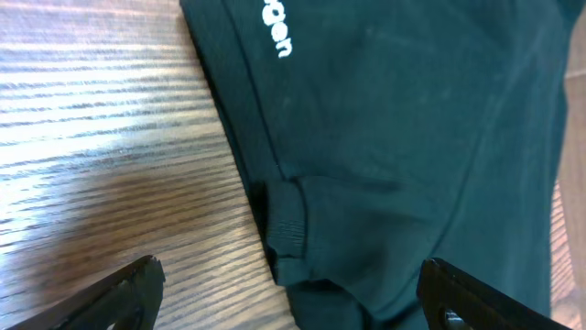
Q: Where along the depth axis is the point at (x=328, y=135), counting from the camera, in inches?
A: 5.3 inches
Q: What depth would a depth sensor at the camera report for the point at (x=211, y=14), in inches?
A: 4.5 inches
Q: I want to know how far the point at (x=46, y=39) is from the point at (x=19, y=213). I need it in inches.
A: 2.3 inches
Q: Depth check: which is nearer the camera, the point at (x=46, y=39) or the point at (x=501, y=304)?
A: The point at (x=501, y=304)
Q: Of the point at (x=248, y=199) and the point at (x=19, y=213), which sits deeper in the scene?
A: The point at (x=248, y=199)
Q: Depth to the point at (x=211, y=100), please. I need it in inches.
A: 5.0 inches
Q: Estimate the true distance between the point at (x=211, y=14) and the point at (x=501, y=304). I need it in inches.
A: 5.0 inches
